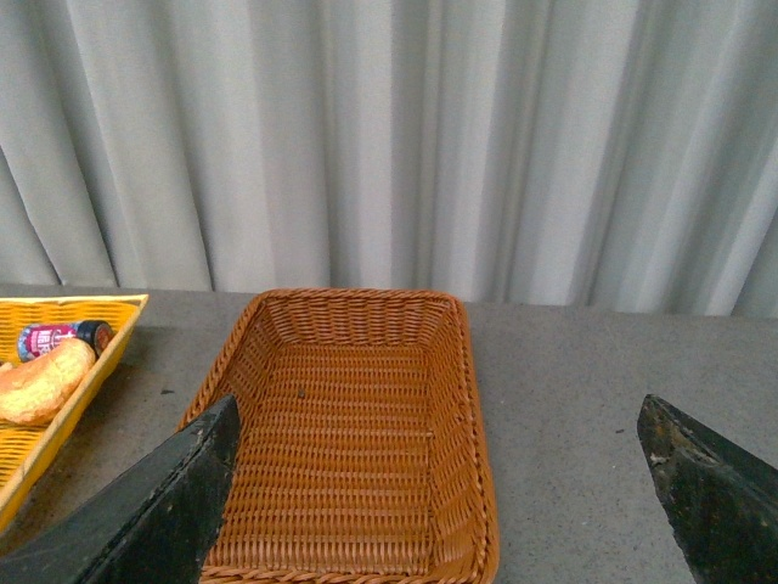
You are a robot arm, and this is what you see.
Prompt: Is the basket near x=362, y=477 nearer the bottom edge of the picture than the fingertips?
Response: yes

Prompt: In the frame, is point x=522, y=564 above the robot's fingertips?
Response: no

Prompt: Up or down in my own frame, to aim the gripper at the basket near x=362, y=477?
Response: down

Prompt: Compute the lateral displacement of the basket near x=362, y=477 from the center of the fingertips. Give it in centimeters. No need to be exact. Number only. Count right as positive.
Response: -3

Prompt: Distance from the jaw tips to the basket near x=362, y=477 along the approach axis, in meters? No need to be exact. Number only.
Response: 0.20

